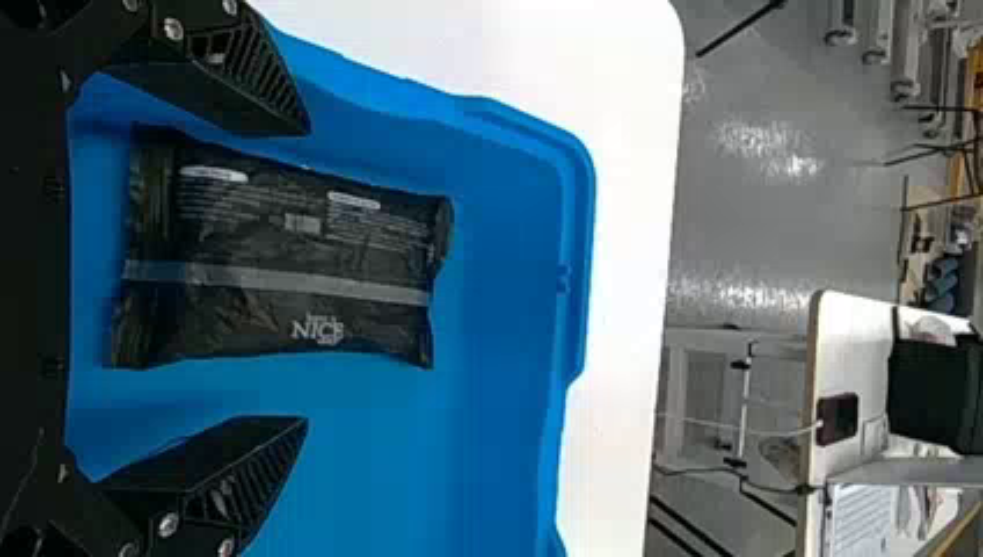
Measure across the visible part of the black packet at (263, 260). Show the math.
Actual size ≈ 13.1 cm
Edge pixels: (128, 246), (435, 279)
Size in pixels = sqrt((435 - 128)^2 + (279 - 246)^2) = 309 px
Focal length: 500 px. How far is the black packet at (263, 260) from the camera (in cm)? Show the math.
Depth = focal length * actual size / size in pixels = 500 * 13.1 / 309 = 21.2 cm
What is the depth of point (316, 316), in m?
0.22
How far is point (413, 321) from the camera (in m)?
0.25
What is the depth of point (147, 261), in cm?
19.0
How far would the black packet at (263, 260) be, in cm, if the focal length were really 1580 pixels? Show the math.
Depth = focal length * actual size / size in pixels = 1580 * 13.1 / 309 = 67.0 cm
